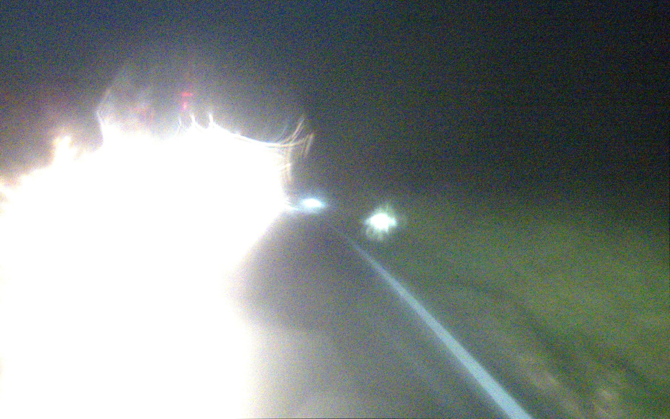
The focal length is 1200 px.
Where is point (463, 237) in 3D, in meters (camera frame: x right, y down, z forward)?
(3.07, 0.76, 28.15)

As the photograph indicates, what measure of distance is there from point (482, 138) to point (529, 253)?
20.8 m

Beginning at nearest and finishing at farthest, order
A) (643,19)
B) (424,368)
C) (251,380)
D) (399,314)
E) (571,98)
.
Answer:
(251,380) < (424,368) < (399,314) < (643,19) < (571,98)

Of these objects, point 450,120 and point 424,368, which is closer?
point 424,368

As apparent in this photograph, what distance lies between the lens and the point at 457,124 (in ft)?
157

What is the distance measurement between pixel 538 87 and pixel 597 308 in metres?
17.1

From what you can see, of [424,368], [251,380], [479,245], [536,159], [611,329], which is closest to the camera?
[251,380]

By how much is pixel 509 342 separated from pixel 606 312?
6.74ft

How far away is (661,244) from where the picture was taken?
49.5 feet

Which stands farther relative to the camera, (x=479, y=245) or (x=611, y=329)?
(x=479, y=245)

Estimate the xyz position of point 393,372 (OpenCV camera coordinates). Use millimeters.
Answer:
(497, 1359, 9780)

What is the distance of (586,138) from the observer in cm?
2623

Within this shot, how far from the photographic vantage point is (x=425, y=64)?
5441 centimetres

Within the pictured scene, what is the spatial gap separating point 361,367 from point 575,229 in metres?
10.7

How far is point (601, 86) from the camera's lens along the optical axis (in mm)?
22384

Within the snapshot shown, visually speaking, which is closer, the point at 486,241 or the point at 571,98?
the point at 486,241

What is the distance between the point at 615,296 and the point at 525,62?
71.8 feet

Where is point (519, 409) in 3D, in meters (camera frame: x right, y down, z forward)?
(1.31, 1.42, 8.39)

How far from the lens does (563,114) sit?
1057 inches

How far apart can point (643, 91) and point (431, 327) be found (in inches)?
307

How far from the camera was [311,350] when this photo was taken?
36.9 ft

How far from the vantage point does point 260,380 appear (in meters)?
9.52

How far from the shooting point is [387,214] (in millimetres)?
32226
